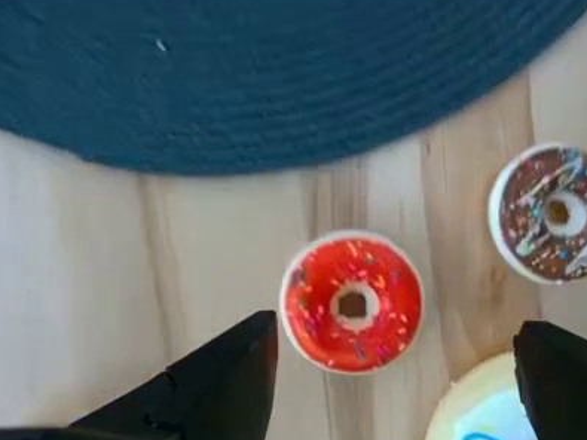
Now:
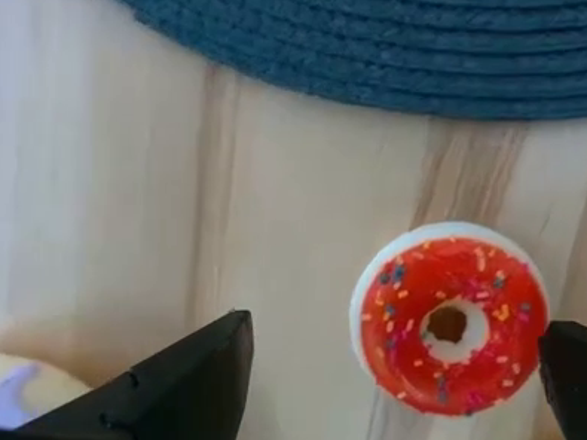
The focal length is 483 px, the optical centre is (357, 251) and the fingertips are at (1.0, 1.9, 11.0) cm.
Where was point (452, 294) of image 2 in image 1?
[342, 280]
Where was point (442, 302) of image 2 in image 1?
[339, 288]
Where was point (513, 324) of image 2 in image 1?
[391, 288]
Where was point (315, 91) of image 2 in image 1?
[214, 173]
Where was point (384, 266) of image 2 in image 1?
[291, 275]
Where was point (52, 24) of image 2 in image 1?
[22, 178]
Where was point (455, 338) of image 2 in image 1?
[362, 313]
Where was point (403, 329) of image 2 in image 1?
[316, 314]
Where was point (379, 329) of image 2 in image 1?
[300, 318]
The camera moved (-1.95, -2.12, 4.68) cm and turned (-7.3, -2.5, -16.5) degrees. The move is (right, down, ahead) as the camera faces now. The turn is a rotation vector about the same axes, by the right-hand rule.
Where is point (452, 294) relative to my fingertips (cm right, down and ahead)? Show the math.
Match in image 1: (342, 280)
Lens distortion: small
With the camera's turn undone = (342, 280) rotated by (7.3, 2.5, 16.5) degrees = (364, 217)
Shift in x = 364 − 452 = -88 px
Pixels from centre = 364 − 357 = 7 px
Depth = (focal length × move right − pixels from centre × move ahead) ÷ shift = (483 × (-1.95) − 7 × 4.68) ÷ (-88) = (-941.85 − 32.76) ÷ (-88) = -974.61 ÷ (-88) = 11.1 cm
Right of the camera = (x − centre x) × depth ÷ focal length = (452 − 357) × 11.1 ÷ 483 = 2.2 cm
Down from the camera = (y − centre y) × depth ÷ focal length = (294 − 251) × 11.1 ÷ 483 = 1.0 cm
From the fingertips = (right, down, depth) − fingertips = (2.2, 1.0, 11.1) − (1.0, 1.9, 11.0) = (1.2, -0.9, 0.1) cm
If I closed now, would that point be between the fingertips? yes
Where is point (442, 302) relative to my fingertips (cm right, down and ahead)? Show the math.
Match in image 1: (339, 288)
Lens distortion: small
With the camera's turn undone = (339, 288) rotated by (7.3, 2.5, 16.5) degrees = (359, 224)
Shift in x = 359 − 442 = -83 px
Pixels from centre = 359 − 357 = 2 px
Depth = (focal length × move right − pixels from centre × move ahead) ÷ shift = (483 × (-1.95) − 2 × 4.68) ÷ (-83) = (-941.85 − 9.36) ÷ (-83) = -951.21 ÷ (-83) = 11.5 cm
Right of the camera = (x − centre x) × depth ÷ focal length = (442 − 357) × 11.5 ÷ 483 = 2.0 cm
Down from the camera = (y − centre y) × depth ÷ focal length = (302 − 251) × 11.5 ÷ 483 = 1.2 cm
From the fingertips = (right, down, depth) − fingertips = (2.0, 1.2, 11.5) − (1.0, 1.9, 11.0) = (1.0, -0.7, 0.5) cm
If I closed now, would that point be between the fingertips? maybe
